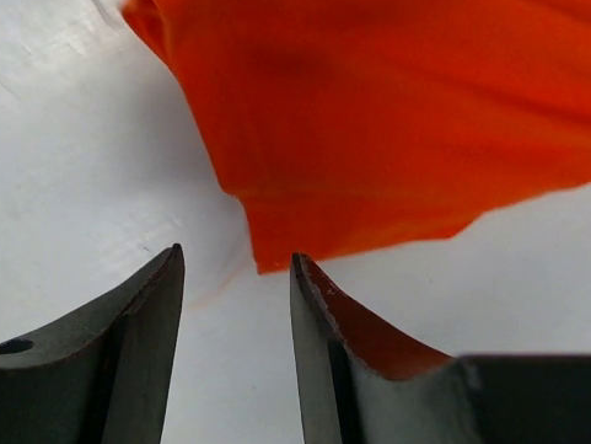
Q1. How far is the surface at (430, 166) away from the surface at (503, 266), in millimetres?
A1. about 71 millimetres

Q2. Range to the surface at (141, 79), in millimetres?
A2. about 169 millimetres

Q3. How far into the scene is the surface at (117, 237), counting from the camera, in millimetres?
A3. about 190 millimetres

